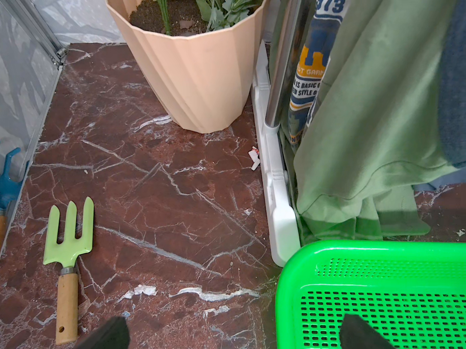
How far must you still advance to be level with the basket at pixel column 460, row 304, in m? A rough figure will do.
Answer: Estimated 0.15 meters.
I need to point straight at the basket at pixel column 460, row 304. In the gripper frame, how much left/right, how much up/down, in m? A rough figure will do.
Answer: Move the gripper 0.31 meters to the right and 0.17 meters down.
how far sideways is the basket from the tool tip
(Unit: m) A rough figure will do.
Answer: 0.31 meters to the right.
